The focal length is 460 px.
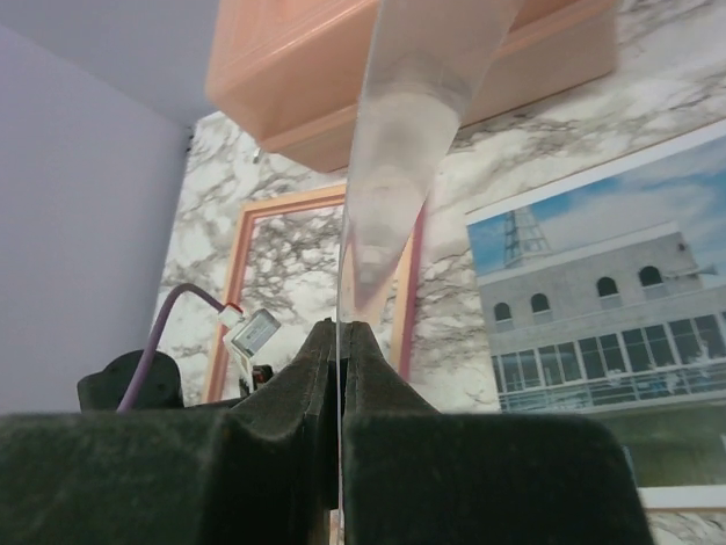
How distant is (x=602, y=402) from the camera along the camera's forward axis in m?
0.39

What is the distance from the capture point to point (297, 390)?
0.09 meters

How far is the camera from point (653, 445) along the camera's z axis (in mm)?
357

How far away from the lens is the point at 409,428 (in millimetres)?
33

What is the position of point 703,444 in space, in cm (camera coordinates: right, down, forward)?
(25.8, 13.0, 34.0)

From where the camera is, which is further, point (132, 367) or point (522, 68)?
point (522, 68)

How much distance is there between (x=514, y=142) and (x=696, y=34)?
18.5cm

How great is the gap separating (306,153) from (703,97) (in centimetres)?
42.5

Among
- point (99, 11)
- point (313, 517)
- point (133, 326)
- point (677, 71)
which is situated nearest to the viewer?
point (313, 517)

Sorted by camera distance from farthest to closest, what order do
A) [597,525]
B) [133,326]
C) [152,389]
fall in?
[133,326], [152,389], [597,525]

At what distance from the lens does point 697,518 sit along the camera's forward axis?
1.095 ft

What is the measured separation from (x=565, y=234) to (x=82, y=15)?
30.96 inches

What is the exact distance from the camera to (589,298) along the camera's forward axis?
1.358ft

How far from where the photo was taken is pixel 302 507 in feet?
0.20

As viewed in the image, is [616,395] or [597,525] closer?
[597,525]

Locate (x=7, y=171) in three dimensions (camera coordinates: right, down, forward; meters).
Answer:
(-0.578, -0.165, 0.732)

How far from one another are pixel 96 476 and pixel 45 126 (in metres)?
0.96

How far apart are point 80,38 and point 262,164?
1.220ft

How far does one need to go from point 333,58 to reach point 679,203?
13.51 inches

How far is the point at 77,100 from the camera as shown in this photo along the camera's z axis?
0.83 metres

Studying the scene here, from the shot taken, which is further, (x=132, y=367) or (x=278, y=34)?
(x=278, y=34)

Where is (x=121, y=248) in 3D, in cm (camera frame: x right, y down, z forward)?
(-46.2, -4.5, 86.4)

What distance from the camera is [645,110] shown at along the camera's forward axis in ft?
1.42
